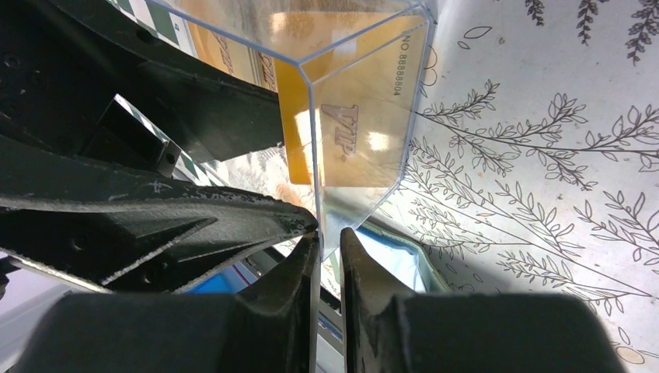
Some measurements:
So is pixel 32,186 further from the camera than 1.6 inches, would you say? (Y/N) Y.
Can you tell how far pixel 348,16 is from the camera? It's roughly 0.121 metres from the lens.
